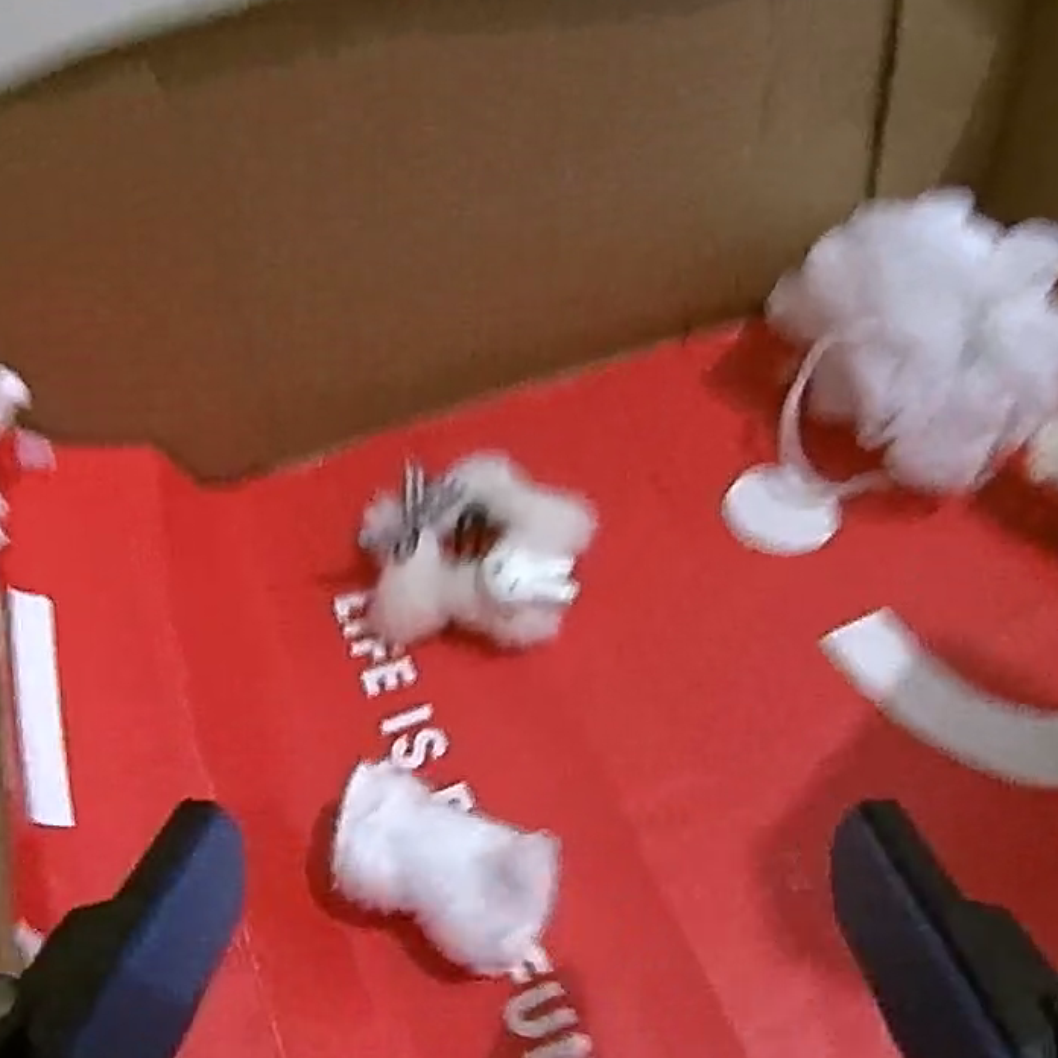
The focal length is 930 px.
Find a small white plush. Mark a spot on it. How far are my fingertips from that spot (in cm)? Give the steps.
Where the fingertips would meet: pixel (533, 810), depth ≈ 13.1 cm
Small white plush: pixel (478, 880), depth ≈ 17.2 cm
Ahead = object depth - fingertip depth = 17.2 - 13.1 = 4.1 cm
Right of the fingertips ≈ -1.1 cm
Down from the fingertips ≈ 2.5 cm
Straight-line distance = √(ahead² + right² + down²) = √(4.1² + (-1.1)² + 2.5²) = 4.9 cm
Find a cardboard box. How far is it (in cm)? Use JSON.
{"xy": [285, 228], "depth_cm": 22.0}
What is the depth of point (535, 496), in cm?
24.6
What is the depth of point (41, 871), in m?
0.15
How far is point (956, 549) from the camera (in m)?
0.25
